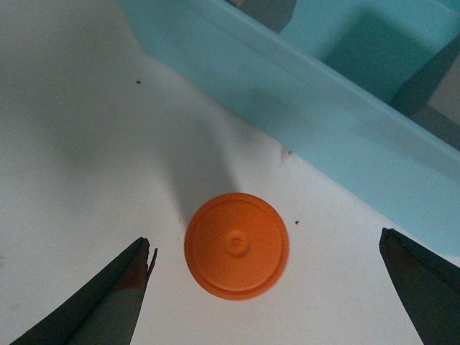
How far ahead of your fingertips is the orange cylinder, counting only the way the gripper faces (centimetres)? Tell me briefly. (Use can't see it if it's out of view.) Estimated 1.6 cm.
